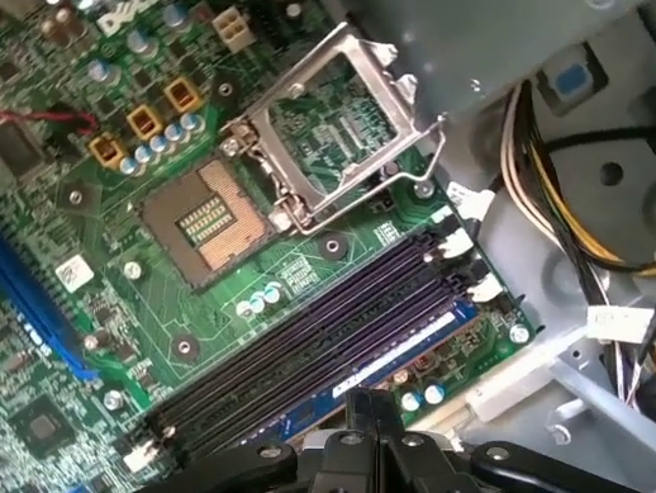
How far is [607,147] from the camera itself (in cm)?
21.0

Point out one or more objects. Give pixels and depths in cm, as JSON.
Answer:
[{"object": "motherboard", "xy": [158, 314], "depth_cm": 20.8}, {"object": "ram", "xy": [360, 364], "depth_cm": 20.1}, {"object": "empty cpu socket", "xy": [210, 216], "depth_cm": 20.4}]

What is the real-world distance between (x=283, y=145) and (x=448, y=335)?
9.8 centimetres

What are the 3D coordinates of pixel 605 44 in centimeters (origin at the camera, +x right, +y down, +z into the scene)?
(11.5, -8.3, 20.6)

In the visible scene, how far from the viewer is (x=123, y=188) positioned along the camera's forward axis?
0.670 feet

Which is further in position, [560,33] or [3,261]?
[3,261]

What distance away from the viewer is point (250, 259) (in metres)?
0.206

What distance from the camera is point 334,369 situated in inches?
7.96

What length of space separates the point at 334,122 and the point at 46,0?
12.2 centimetres

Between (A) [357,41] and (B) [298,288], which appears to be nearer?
(A) [357,41]

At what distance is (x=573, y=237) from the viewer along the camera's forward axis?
0.675 ft

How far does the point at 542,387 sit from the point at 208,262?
157 millimetres

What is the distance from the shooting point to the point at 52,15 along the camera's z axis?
0.654 feet

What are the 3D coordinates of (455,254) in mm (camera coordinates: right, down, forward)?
(48, 3, 188)

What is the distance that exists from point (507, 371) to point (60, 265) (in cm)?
19.6

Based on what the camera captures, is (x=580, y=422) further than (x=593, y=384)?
Yes

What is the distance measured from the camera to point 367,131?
7.92 inches

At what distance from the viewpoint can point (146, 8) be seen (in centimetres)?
19.9
